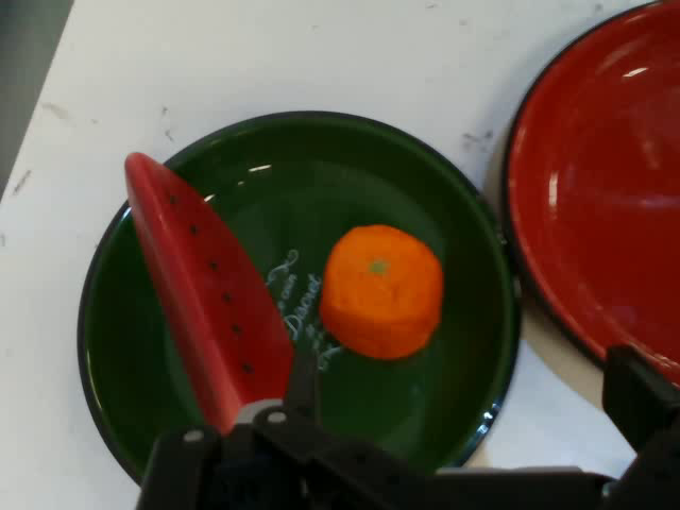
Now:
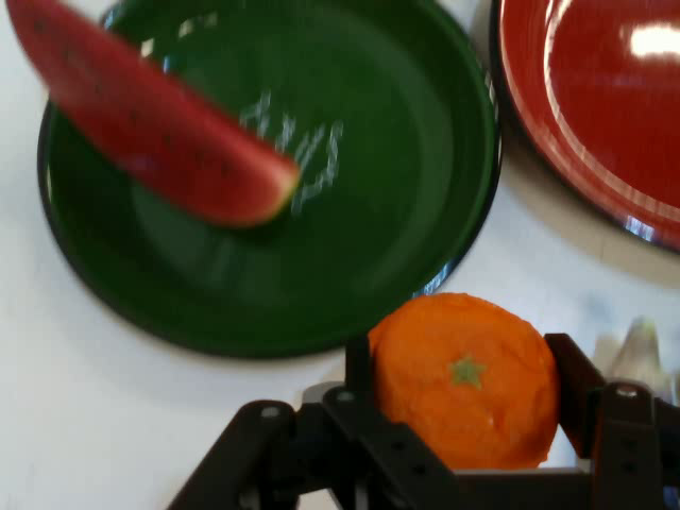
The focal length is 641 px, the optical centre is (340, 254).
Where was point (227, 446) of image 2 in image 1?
on the gripper
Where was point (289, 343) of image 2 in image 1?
out of view
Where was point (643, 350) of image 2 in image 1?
out of view
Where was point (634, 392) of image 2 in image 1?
on the gripper
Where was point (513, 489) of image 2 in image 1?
on the gripper
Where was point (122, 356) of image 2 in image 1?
out of view
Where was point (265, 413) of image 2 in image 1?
on the gripper
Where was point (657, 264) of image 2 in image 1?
out of view
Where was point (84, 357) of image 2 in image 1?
out of view
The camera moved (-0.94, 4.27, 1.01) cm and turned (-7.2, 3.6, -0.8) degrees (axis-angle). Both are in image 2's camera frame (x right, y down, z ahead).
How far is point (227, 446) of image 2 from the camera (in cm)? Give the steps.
Same point in image 1: it moves with the camera, so can't triangulate
Depth by eye ~ 11.7 cm
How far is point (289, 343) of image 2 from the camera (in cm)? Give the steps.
Same point in image 1: out of view, so can't triangulate
Depth by eye ~ 27.6 cm
